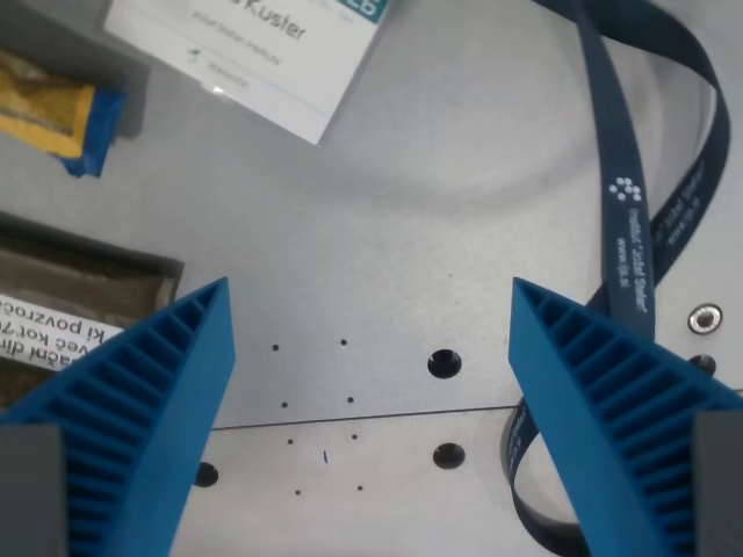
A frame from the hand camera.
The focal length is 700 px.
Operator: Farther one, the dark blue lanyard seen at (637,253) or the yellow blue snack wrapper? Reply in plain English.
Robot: Comparing the dark blue lanyard seen at (637,253) with the yellow blue snack wrapper, the object at greater depth is the dark blue lanyard.
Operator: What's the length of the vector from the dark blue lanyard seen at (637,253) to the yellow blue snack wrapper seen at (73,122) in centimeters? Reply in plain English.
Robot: The yellow blue snack wrapper seen at (73,122) lies at a distance from the dark blue lanyard seen at (637,253) of about 25.6cm.
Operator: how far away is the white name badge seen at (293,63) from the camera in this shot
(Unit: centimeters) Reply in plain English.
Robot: The white name badge seen at (293,63) is at a depth of 30.7cm.
